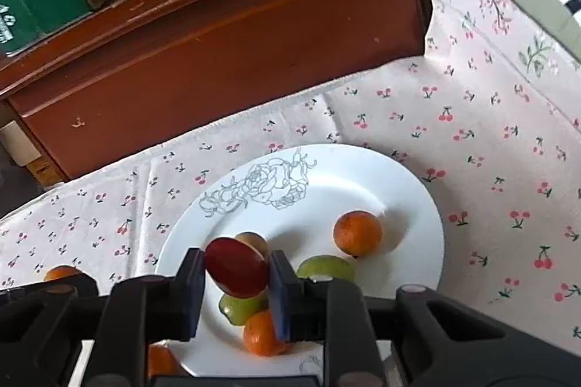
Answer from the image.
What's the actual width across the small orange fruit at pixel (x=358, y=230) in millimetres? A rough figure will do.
30mm

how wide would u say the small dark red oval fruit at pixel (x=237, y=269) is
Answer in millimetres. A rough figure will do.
24mm

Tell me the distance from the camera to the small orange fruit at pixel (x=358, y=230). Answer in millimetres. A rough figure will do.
251mm

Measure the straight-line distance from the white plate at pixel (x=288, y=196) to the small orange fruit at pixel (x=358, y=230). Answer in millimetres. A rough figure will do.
86mm

